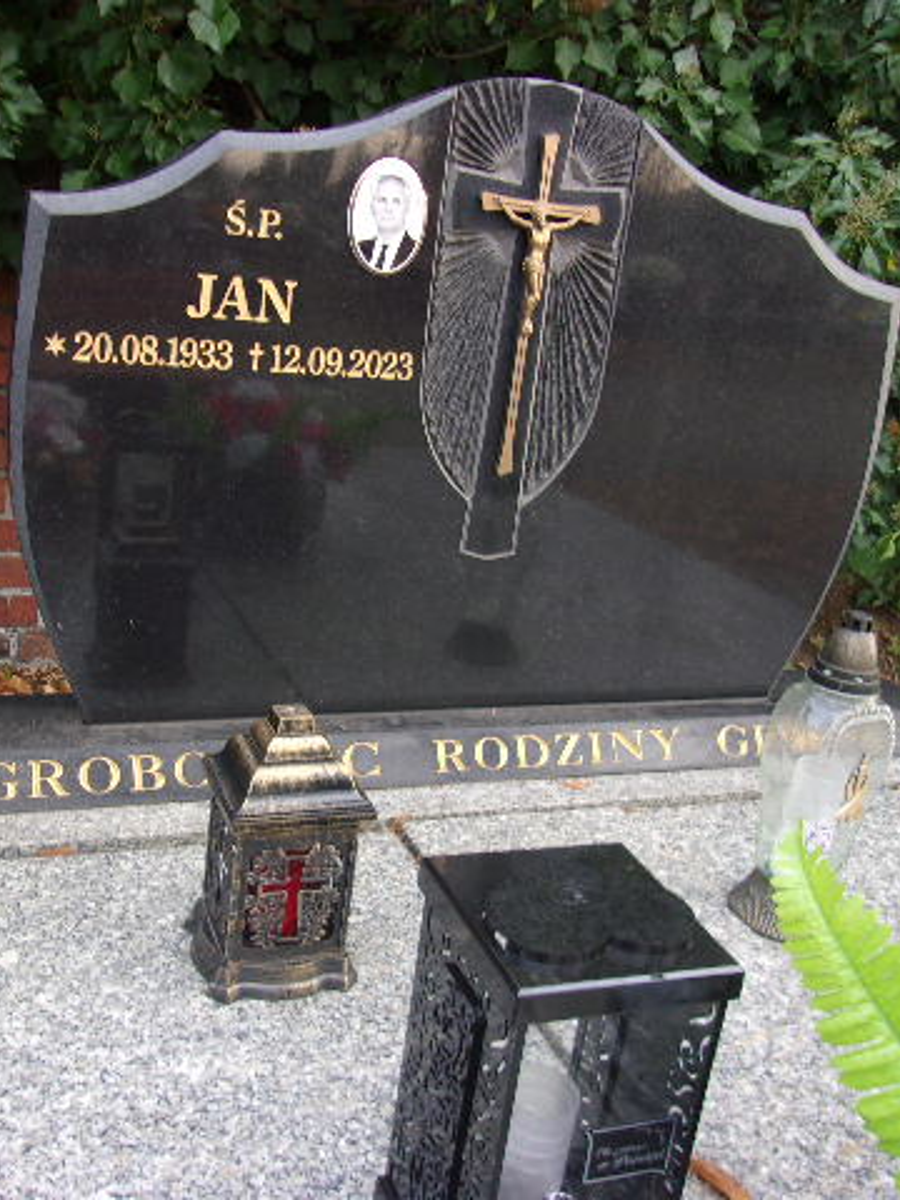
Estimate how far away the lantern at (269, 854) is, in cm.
112.7
